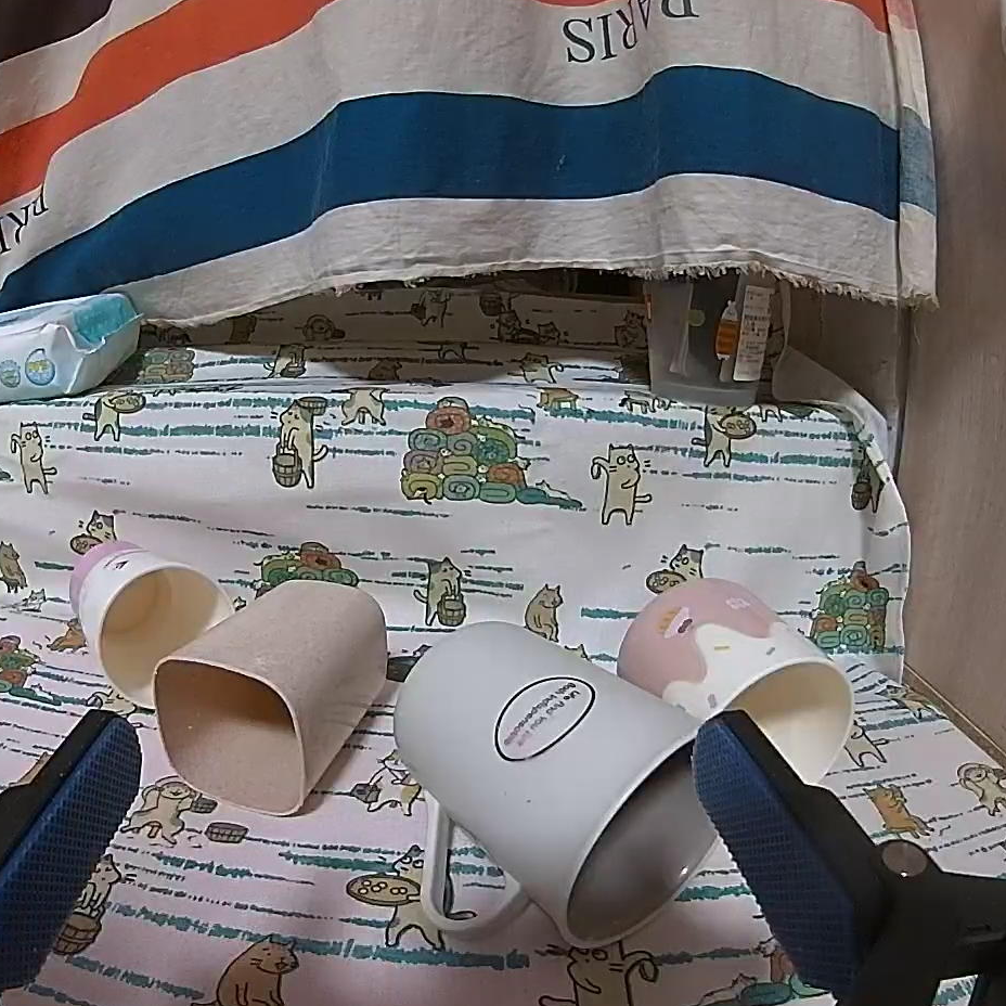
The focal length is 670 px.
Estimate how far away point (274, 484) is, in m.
0.400
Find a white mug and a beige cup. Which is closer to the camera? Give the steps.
White mug: pixel (555, 761), depth ≈ 18.0 cm
Beige cup: pixel (223, 717), depth ≈ 29.1 cm
Depths: 18.0 < 29.1
Closer: white mug
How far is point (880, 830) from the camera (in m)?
0.216
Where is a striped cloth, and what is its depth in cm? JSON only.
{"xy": [205, 51], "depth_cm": 35.7}
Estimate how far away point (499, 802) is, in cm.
18.8
